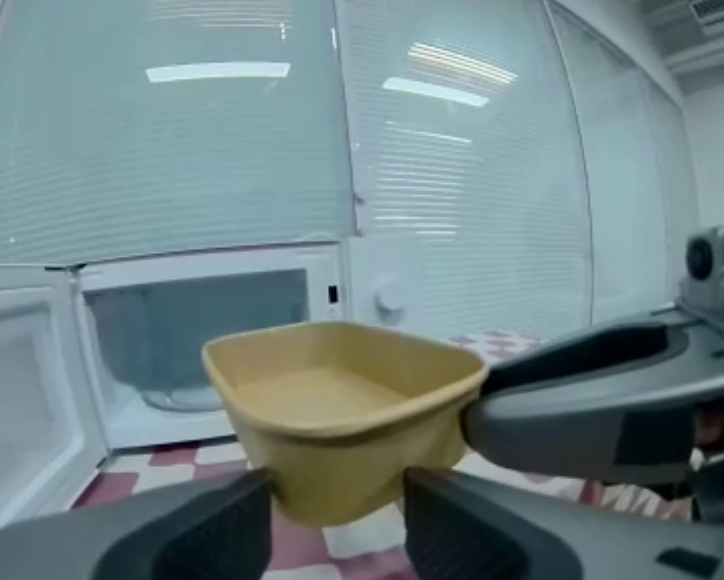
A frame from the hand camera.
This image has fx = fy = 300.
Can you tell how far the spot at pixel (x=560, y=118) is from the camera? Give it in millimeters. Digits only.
1094

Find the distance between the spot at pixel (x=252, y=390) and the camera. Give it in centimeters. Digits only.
16.7

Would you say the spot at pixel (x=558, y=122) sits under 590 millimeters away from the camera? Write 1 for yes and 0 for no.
0

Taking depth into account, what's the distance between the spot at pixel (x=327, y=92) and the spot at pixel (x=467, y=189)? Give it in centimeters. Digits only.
49.6

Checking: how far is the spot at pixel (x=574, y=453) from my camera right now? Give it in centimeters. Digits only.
7.4

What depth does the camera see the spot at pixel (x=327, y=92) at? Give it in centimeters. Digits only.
76.6

